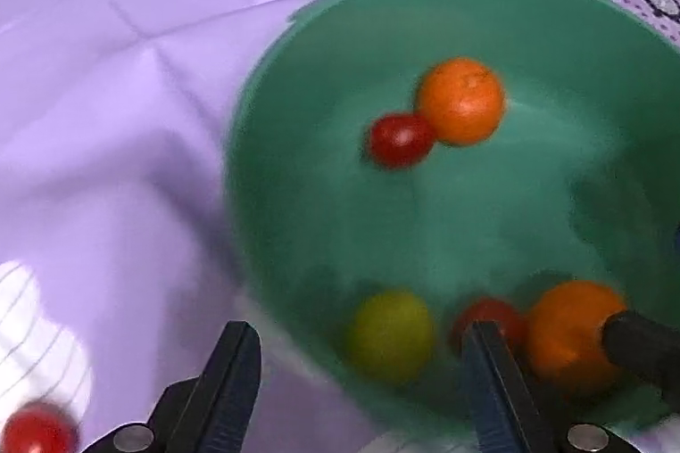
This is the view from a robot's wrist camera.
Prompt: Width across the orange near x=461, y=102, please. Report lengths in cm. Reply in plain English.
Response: A grasp on the orange near x=461, y=102 requires a jaw opening of about 4.0 cm.

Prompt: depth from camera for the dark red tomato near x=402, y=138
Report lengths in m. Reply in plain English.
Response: The dark red tomato near x=402, y=138 appears at a camera distance of 0.255 m.

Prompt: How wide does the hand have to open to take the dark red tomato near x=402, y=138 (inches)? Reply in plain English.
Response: Edge to edge, the dark red tomato near x=402, y=138 spans 1.3 in.

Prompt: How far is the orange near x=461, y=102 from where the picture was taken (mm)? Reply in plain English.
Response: The z-distance from the camera to the orange near x=461, y=102 is 252 mm.

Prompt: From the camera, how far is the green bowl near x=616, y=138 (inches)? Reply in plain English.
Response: The camera sees the green bowl near x=616, y=138 at a depth of 10.2 in.

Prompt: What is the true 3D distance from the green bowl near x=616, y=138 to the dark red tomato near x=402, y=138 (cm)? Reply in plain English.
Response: The distance from the green bowl near x=616, y=138 to the dark red tomato near x=402, y=138 is 11.0 cm.

